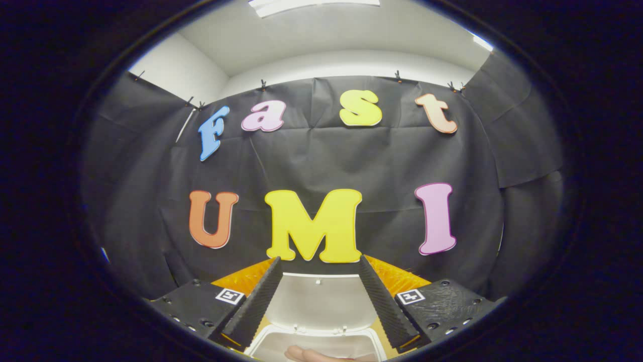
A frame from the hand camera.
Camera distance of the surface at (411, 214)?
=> It's 496 mm away.
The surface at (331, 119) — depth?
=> The camera is 628 mm from the surface at (331, 119).
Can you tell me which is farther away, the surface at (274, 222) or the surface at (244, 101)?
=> The surface at (244, 101) is the farther one.
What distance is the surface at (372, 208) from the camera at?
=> The depth is 527 mm.
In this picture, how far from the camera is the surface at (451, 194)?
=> That's 469 mm.
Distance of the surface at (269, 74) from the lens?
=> I'd say 1092 mm.
